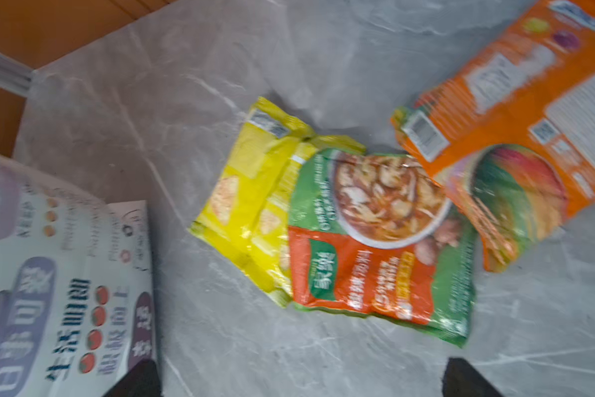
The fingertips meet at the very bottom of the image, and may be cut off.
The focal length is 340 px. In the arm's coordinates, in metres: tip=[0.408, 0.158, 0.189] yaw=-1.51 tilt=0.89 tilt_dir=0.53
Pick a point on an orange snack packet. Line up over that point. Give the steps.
Orange snack packet: pixel (591, 92)
Spot straight below the gripper: (413, 328)
Error right in the image ≈ 0.119 m
Error up in the image ≈ 0.127 m
Image right, in the arm's axes = (cos(yaw), sin(yaw)) = (cos(-1.51), sin(-1.51)) = (0.061, -0.998)
Image up, in the arm's axes = (-sin(yaw), cos(yaw)) = (0.998, 0.061)
Move = error right * image right + error up * image up = 0.119 * (0.061, -0.998) + 0.127 * (0.998, 0.061) = (0.134, -0.111) m
Goal = tip + move = (0.408, 0.158) + (0.134, -0.111) = (0.542, 0.047) m
Distance to move = sqrt(0.134^2 + (-0.111)^2) = 0.174 m
Lined up to begin with (within 0.02 m)? 0.174 >= 0.02, so no
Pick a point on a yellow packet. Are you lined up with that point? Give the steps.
Yellow packet: pixel (272, 134)
Spot straight below the gripper: (413, 328)
Error right in the image ≈ -0.105 m
Error up in the image ≈ 0.152 m
Image right, in the arm's axes = (cos(yaw), sin(yaw)) = (cos(-1.51), sin(-1.51)) = (0.061, -0.998)
Image up, in the arm's axes = (-sin(yaw), cos(yaw)) = (0.998, 0.061)
Move = error right * image right + error up * image up = -0.105 * (0.061, -0.998) + 0.152 * (0.998, 0.061) = (0.145, 0.114) m
Goal = tip + move = (0.408, 0.158) + (0.145, 0.114) = (0.553, 0.272) m
Distance to move = sqrt(0.145^2 + 0.114^2) = 0.184 m
Lined up (within 0.02 m)? 0.184 >= 0.02, so no
